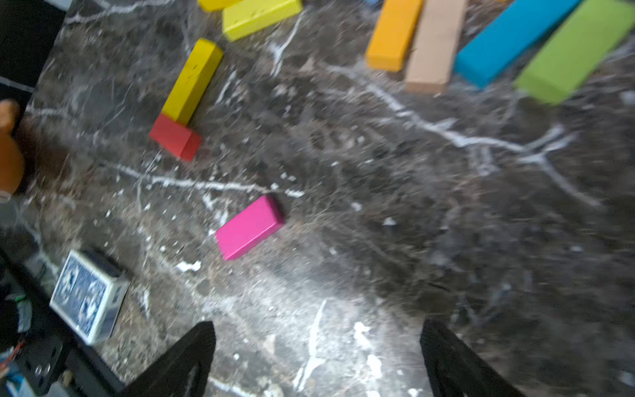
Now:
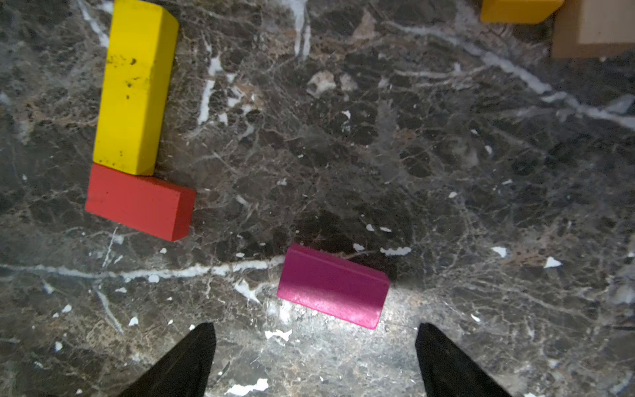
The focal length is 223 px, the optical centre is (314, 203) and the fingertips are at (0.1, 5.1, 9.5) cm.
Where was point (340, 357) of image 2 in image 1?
[245, 258]
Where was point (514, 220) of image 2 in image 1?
[369, 187]
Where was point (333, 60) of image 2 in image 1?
[288, 79]
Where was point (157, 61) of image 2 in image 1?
[205, 68]
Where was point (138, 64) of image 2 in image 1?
[196, 68]
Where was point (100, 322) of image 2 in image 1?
[131, 203]
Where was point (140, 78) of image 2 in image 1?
[194, 75]
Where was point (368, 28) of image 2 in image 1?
[309, 65]
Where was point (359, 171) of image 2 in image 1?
[286, 141]
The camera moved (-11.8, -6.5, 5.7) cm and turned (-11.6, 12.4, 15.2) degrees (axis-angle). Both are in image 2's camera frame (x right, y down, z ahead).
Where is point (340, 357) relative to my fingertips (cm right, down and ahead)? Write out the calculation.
In image 1: (245, 258)
Lens distortion: small
Without the rotation = (245, 258) rotated by (11.6, -12.4, -15.2) degrees = (204, 238)
Parallax in x = 204 − 340 = -136 px
Pixels from centre = 204 − 314 = -110 px
Depth = (focal length × move right − pixels from centre × move ahead) ÷ parallax = (223 × (-11.8) − (-110) × 5.7) ÷ (-136) = (-2631.4 − (-627)) ÷ (-136) = -2004.4 ÷ (-136) = 14.7 cm
Right of the camera ≈ 1.7 cm
Down from the camera ≈ 9.4 cm
From the fingertips = (right, down, depth) − fingertips = (1.7, 9.4, 14.7) − (0.1, 5.1, 9.5) = (1.6, 4.3, 5.2) cm
If I closed now, would that point be between the fingertips? no
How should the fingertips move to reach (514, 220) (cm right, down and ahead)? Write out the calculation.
In image 1: (369, 187)
Lens distortion: small
Without the rotation = (369, 187) rotated by (11.6, -12.4, -15.2) degrees = (309, 134)
Parallax in x = 309 − 514 = -205 px
Pixels from centre = 309 − 314 = -5 px
Depth = (focal length × move right − pixels from centre × move ahead) ÷ parallax = (223 × (-11.8) − (-5) × 5.7) ÷ (-205) = (-2631.4 − (-28.5)) ÷ (-205) = -2602.9 ÷ (-205) = 12.7 cm
Right of the camera = (x − centre x) × depth ÷ focal length = (514 − 314) × 12.7 ÷ 223 = 11.4 cm
Down from the camera = (y − centre y) × depth ÷ focal length = (220 − 203) × 12.7 ÷ 223 = 1.0 cm
From the fingertips = (right, down, depth) − fingertips = (11.4, 1.0, 12.7) − (0.1, 5.1, 9.5) = (11.3, -4.1, 3.2) cm
If I closed now, would that point be between the fingertips? no
